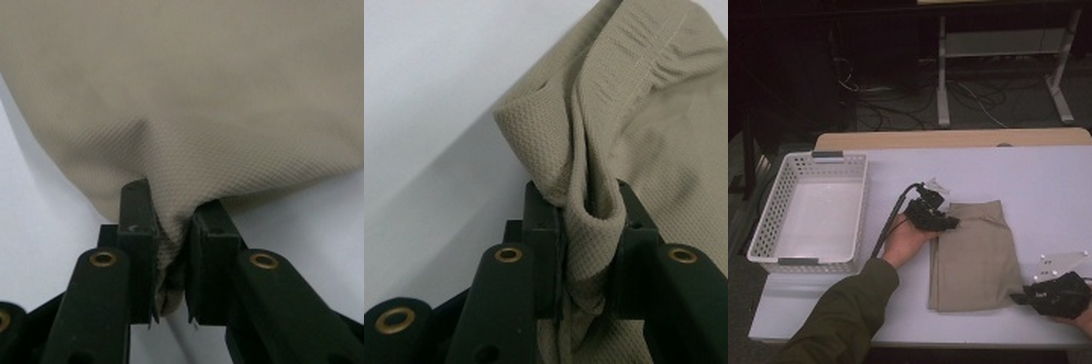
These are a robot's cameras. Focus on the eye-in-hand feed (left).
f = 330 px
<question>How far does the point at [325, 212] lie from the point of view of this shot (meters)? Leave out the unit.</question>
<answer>0.122</answer>
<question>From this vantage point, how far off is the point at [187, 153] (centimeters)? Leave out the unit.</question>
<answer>9.2</answer>
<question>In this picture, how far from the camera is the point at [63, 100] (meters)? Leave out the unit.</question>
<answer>0.101</answer>
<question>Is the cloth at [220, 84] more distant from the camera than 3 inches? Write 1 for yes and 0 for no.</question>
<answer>1</answer>
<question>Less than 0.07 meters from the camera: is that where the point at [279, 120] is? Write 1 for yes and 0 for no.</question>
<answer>0</answer>
